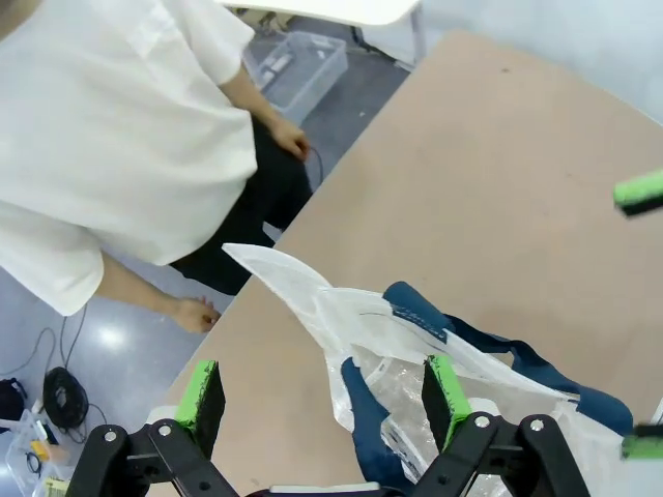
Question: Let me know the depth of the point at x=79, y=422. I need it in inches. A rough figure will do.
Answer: 60 in

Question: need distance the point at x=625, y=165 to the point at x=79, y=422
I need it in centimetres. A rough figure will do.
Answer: 227 cm

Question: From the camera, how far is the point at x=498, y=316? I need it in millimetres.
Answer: 422 mm

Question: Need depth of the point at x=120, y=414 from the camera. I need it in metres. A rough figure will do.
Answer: 1.48 m

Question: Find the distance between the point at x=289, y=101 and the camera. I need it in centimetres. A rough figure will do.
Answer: 165 cm

